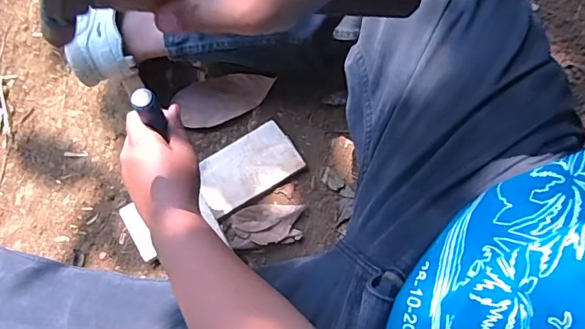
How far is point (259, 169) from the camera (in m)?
0.684
